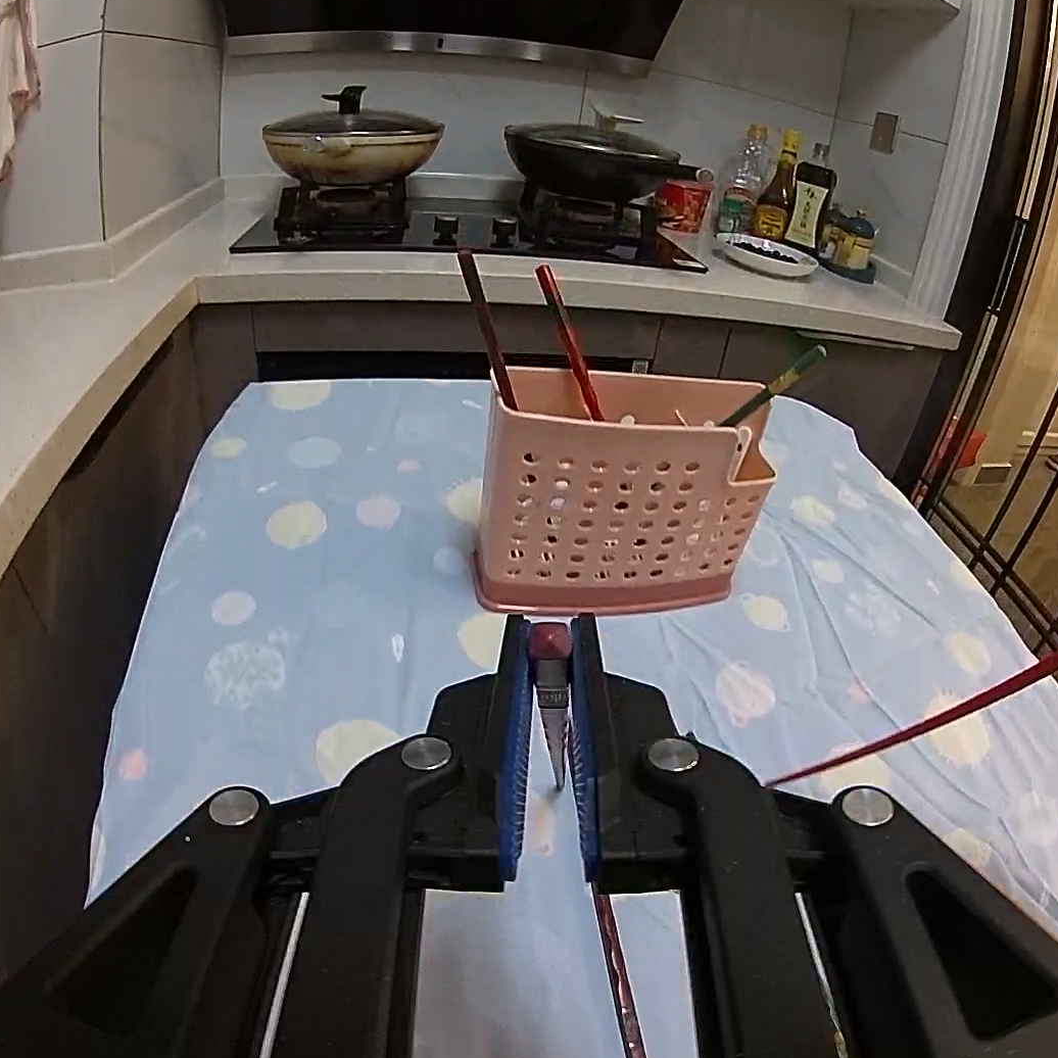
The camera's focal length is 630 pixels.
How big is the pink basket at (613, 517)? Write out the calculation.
Real span ≈ 15.8 cm
Edges: (618, 612), (633, 375)
Apparent span = √((633 - 618)² + (612 - 375)²) = 237 px
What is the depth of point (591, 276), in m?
0.878
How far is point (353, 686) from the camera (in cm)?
33.3
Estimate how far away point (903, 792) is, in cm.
30.6
